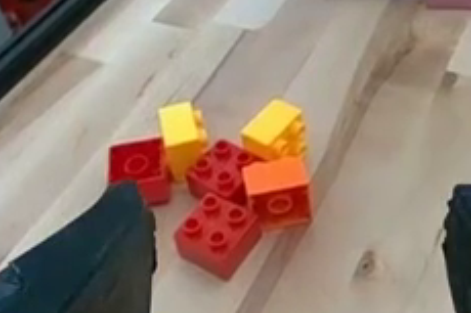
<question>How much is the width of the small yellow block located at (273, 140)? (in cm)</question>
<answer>Around 3.4 centimeters across.</answer>
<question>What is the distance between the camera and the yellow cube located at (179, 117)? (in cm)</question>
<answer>That's 38.1 centimeters.</answer>
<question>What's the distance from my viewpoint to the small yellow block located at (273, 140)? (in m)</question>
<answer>Depth: 0.358 meters.</answer>
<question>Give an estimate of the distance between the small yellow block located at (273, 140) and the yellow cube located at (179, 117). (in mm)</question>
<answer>They're about 59 millimeters apart.</answer>
